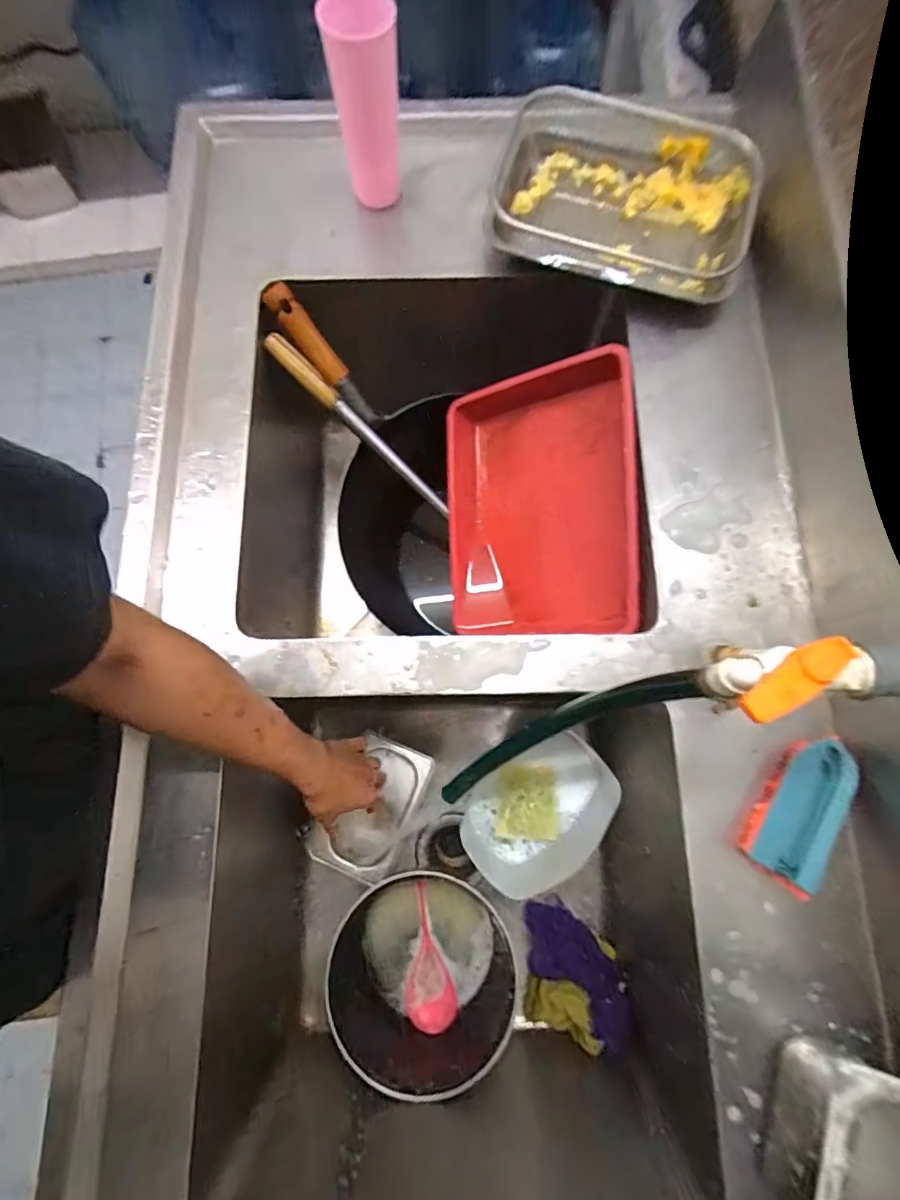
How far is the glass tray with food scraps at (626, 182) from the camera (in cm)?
57.9
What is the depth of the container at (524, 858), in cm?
63.7
